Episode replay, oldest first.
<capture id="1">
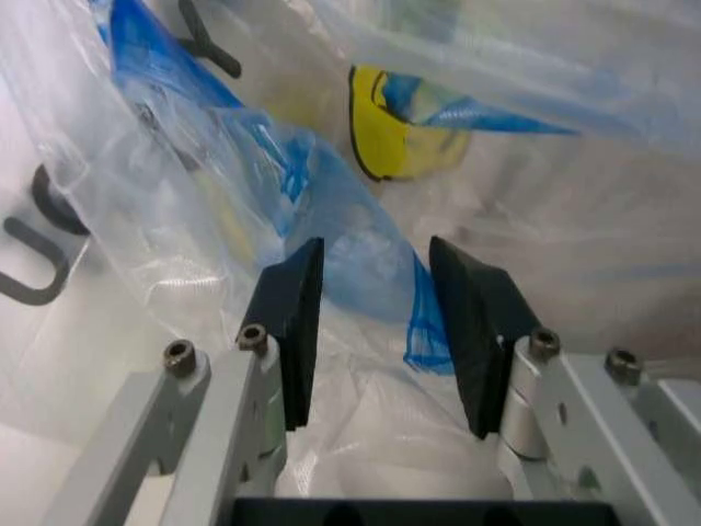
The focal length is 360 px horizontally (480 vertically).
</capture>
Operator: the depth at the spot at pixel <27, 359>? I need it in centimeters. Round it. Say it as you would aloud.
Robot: Eighteen centimetres
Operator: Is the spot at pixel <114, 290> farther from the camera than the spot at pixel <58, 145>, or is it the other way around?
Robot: The spot at pixel <114, 290>
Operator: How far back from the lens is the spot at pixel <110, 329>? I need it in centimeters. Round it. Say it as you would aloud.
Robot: Nineteen centimetres
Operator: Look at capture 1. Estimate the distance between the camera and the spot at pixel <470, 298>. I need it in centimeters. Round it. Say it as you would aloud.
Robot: Eleven centimetres
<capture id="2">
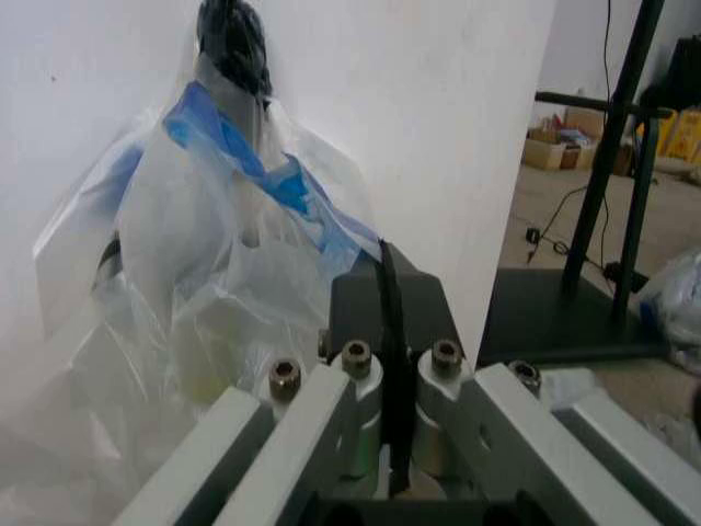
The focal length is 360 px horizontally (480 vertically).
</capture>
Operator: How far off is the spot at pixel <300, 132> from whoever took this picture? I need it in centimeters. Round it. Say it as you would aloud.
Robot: Thirty-six centimetres
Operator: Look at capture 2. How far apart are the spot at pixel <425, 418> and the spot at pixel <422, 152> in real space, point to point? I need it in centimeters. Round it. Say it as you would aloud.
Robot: Forty-three centimetres
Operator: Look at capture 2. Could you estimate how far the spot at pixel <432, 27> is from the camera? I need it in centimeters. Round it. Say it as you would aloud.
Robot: Forty-four centimetres
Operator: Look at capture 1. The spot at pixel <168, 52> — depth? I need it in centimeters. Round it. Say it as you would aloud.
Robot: Thirteen centimetres
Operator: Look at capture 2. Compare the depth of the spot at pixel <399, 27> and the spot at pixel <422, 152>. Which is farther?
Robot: The spot at pixel <422, 152>
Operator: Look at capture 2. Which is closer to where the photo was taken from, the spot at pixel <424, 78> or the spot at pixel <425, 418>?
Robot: The spot at pixel <425, 418>
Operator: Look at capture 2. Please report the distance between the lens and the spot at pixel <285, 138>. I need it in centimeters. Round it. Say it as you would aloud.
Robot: Thirty-four centimetres
